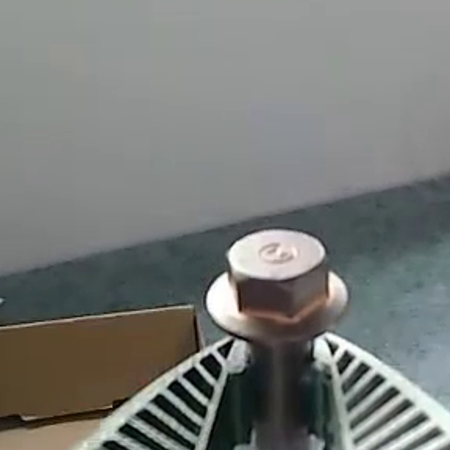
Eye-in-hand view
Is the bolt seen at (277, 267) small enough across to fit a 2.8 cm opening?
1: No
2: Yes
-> 2: Yes
